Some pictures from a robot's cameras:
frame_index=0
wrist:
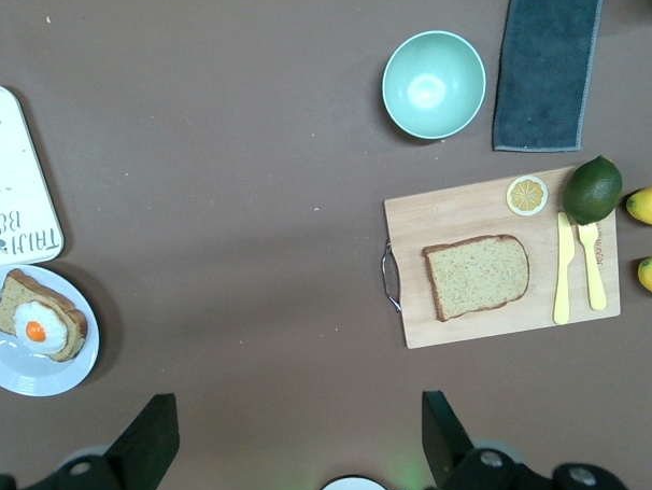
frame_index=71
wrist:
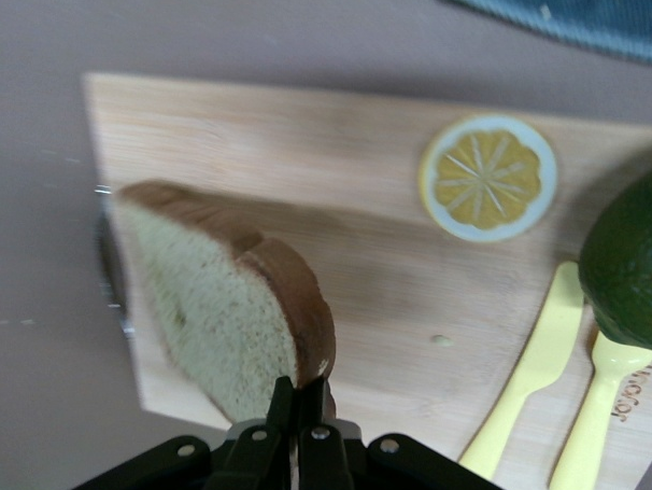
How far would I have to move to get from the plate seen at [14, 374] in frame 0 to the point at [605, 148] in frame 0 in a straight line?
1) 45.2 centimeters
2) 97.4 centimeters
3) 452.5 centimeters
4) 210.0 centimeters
2
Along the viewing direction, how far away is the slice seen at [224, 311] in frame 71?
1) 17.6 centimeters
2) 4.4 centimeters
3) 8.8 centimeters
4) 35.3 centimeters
1
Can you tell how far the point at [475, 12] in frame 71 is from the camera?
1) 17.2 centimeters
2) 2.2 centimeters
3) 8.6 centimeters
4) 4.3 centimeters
1
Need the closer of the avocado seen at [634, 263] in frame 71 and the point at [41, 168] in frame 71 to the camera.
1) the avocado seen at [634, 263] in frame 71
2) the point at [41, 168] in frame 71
1
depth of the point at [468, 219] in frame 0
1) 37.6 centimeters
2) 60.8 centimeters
2
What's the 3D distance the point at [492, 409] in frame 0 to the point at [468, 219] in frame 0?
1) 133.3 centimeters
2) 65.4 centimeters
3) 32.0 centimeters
3
